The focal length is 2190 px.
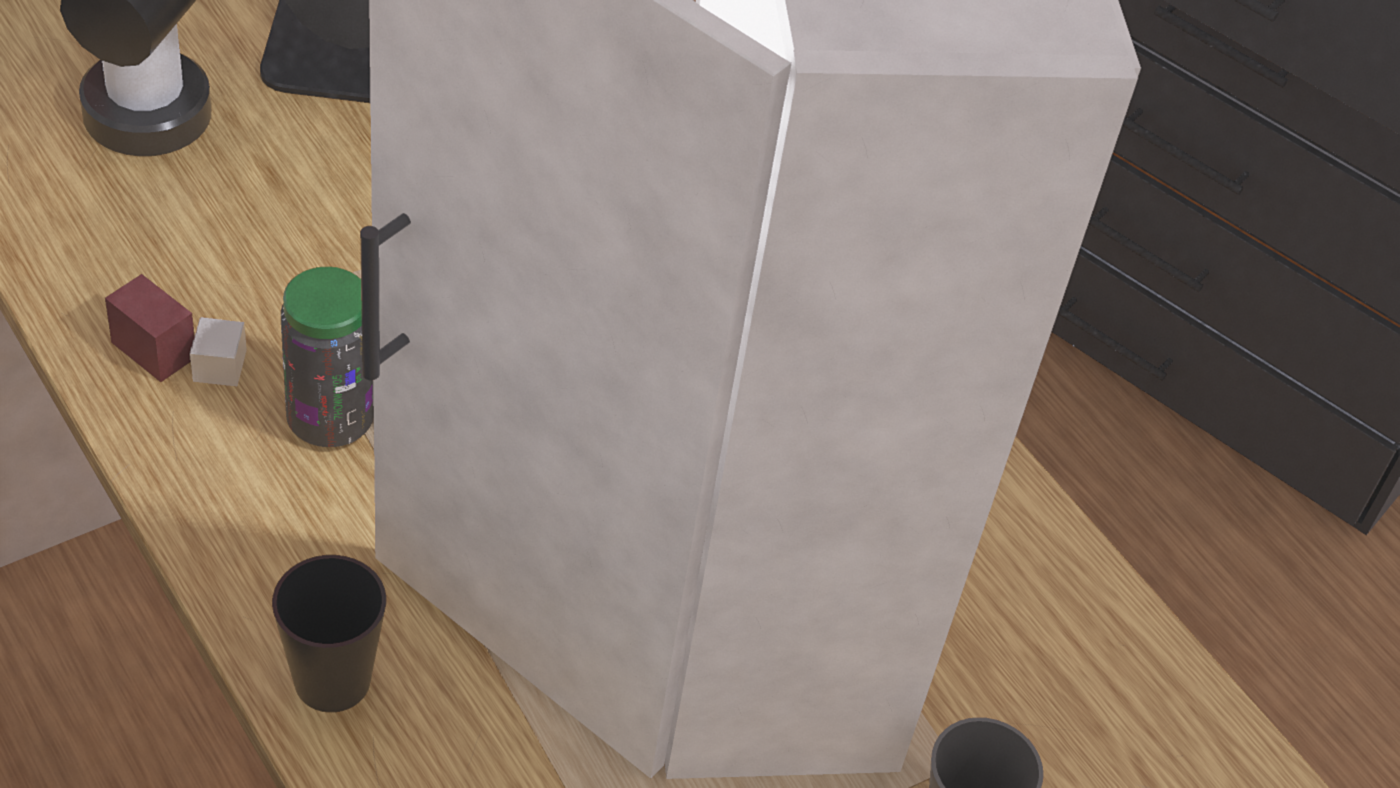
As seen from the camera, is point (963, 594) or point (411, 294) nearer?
point (411, 294)

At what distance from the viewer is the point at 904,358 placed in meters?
1.183

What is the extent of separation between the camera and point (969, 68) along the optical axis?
103.2cm

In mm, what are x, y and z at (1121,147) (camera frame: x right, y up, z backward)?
(507, 297, -2633)

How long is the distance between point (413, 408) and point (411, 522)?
4.91 inches

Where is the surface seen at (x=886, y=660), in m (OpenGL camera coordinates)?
(0.120, -0.172, -1.414)

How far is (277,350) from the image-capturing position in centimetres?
171.7

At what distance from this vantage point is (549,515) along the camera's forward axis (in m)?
1.387

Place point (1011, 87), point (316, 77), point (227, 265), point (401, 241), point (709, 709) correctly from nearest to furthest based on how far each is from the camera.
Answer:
point (1011, 87) → point (401, 241) → point (709, 709) → point (227, 265) → point (316, 77)

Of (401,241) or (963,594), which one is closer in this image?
(401,241)

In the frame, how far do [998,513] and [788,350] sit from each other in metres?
0.563

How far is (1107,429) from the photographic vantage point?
9.220 ft

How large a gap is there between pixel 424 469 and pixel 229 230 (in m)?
0.428

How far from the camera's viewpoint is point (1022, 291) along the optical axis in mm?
1150

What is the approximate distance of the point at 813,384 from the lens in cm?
119.2

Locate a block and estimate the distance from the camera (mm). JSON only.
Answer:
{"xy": [218, 351], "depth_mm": 1665}

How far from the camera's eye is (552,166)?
3.846ft

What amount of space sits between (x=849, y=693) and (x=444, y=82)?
50.2 centimetres

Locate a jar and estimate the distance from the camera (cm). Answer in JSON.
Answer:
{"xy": [325, 358], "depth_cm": 157.3}
